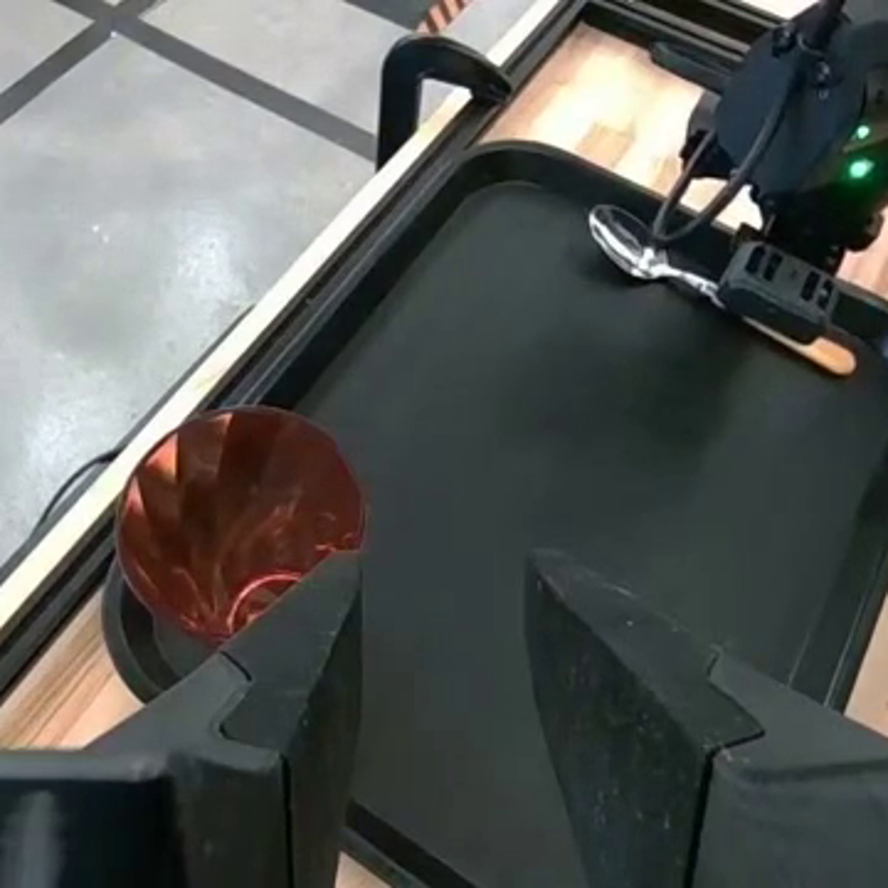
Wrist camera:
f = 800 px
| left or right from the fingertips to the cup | left |
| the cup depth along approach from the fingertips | 22 cm |
